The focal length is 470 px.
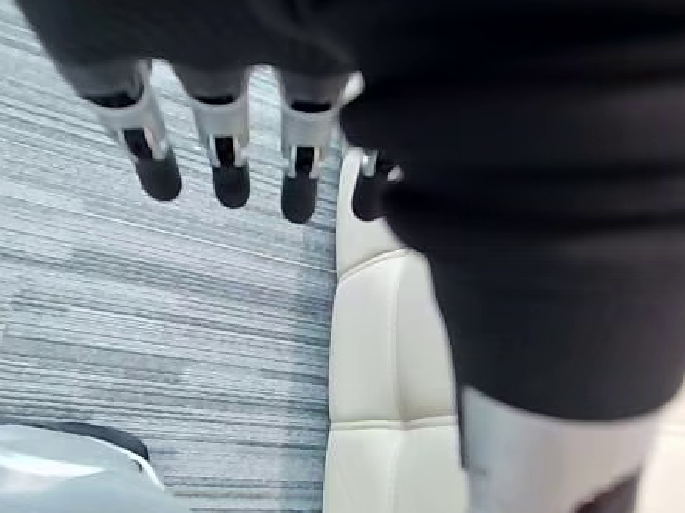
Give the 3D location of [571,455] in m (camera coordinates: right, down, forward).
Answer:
(0.036, 0.032, 0.075)

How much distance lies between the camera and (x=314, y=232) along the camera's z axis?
733 mm

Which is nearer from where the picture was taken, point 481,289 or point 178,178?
point 481,289

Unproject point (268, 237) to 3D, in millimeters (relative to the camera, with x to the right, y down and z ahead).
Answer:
(-112, -28, 691)

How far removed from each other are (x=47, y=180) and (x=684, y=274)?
0.661 meters

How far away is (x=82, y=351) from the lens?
1.723 ft

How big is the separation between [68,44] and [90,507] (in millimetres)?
197

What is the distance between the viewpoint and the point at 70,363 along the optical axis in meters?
0.514

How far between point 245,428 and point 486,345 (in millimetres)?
580

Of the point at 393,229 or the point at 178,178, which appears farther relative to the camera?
the point at 178,178

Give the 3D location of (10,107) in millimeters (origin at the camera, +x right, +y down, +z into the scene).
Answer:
(-420, -188, 573)

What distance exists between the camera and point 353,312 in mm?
547

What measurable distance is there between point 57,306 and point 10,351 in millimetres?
70

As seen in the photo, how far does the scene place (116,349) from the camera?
1.785 feet

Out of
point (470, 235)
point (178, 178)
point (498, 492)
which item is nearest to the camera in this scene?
point (470, 235)

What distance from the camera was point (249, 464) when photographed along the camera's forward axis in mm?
575

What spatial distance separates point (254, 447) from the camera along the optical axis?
58.5 cm

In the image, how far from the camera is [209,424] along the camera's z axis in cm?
56.9

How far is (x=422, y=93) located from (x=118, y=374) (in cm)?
57.9

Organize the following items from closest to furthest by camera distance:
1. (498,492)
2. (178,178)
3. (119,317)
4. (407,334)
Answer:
(498,492) < (178,178) < (407,334) < (119,317)

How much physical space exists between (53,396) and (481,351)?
1.867ft

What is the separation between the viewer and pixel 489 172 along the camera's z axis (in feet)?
0.185

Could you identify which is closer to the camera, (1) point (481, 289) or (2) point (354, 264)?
(1) point (481, 289)
